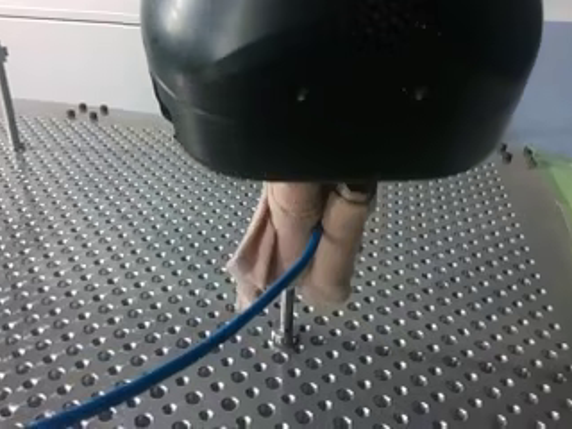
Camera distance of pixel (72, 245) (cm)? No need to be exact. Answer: around 42 cm
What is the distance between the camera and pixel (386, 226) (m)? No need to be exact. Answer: around 0.48 m
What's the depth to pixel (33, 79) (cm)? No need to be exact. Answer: around 116 cm
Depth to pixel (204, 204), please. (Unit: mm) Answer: around 504 mm
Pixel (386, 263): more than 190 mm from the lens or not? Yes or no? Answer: yes
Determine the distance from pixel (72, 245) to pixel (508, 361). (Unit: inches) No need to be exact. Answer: around 13 in
